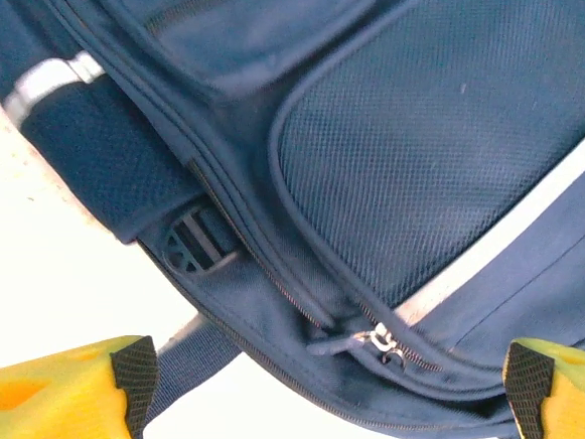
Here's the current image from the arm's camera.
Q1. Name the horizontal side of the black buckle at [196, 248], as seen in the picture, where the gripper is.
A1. Right

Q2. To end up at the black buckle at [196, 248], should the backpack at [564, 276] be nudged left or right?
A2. Left

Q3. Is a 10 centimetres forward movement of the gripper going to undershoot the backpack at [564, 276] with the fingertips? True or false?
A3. False

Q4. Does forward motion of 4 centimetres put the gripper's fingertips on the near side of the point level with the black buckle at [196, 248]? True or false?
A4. True

